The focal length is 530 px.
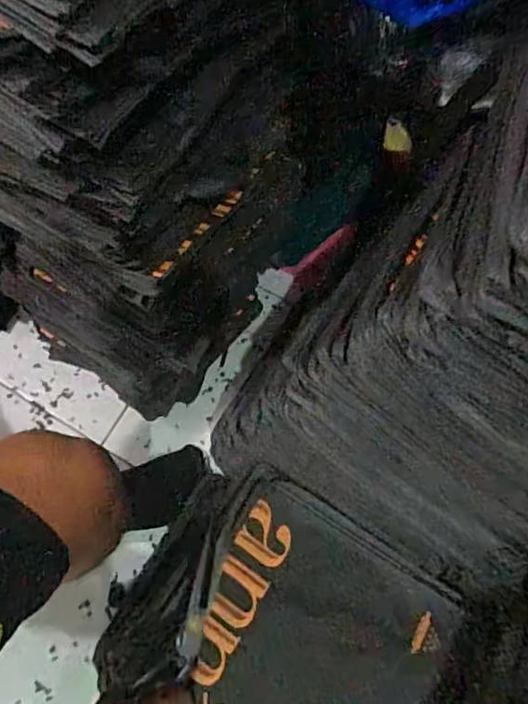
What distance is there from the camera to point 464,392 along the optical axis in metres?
0.441

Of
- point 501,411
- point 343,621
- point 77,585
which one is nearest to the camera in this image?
point 501,411

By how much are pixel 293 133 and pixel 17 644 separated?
0.816 m

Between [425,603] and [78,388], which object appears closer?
[425,603]

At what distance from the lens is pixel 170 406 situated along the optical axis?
904 mm

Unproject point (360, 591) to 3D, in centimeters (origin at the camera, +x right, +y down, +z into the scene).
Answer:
(10.9, 28.3, 68.9)

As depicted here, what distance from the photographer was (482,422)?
17.93 inches

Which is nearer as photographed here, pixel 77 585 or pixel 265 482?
pixel 265 482

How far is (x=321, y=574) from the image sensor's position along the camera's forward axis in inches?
27.73

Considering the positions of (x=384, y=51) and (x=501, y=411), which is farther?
(x=384, y=51)

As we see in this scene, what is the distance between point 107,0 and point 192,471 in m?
0.704

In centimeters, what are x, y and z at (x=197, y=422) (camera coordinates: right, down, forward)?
(-11.9, 11.7, 91.4)

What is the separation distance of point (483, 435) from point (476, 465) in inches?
1.69

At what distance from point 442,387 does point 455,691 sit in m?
0.369

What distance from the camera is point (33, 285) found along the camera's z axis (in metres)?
0.731

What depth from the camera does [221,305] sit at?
886 millimetres

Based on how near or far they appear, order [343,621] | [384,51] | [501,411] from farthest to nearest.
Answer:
[343,621]
[384,51]
[501,411]

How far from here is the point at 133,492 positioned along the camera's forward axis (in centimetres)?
86.1

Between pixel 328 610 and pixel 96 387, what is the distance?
1.618 ft

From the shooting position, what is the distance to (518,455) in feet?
1.522

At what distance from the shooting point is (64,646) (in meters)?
0.778

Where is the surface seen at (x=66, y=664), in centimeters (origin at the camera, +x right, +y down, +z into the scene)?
(-28.5, 43.9, 77.3)

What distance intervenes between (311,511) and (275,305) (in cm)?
44.5
